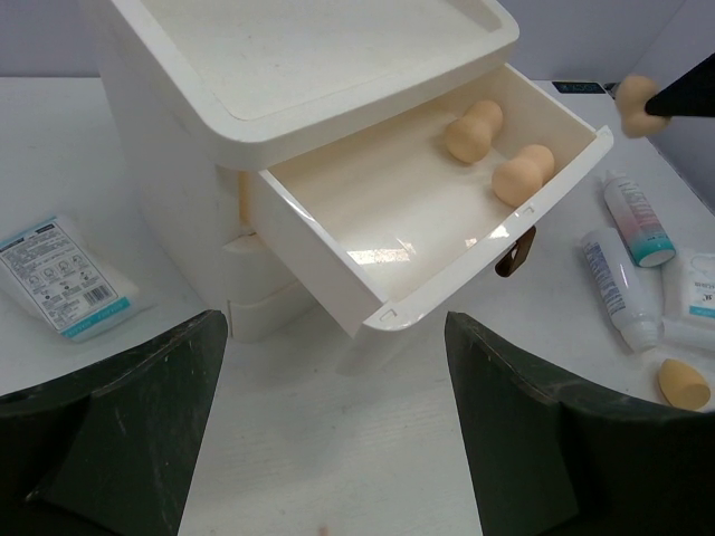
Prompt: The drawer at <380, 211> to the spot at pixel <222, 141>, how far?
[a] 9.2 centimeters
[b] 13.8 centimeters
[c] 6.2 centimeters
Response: [b] 13.8 centimeters

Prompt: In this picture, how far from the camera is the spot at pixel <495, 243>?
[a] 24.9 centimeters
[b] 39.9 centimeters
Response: [a] 24.9 centimeters

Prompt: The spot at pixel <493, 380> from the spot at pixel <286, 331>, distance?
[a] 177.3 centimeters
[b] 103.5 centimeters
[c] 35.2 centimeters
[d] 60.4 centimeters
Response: [c] 35.2 centimeters

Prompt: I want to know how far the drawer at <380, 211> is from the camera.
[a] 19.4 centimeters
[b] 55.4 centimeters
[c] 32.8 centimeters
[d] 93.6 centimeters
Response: [c] 32.8 centimeters

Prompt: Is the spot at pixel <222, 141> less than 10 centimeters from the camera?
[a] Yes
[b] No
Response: [b] No

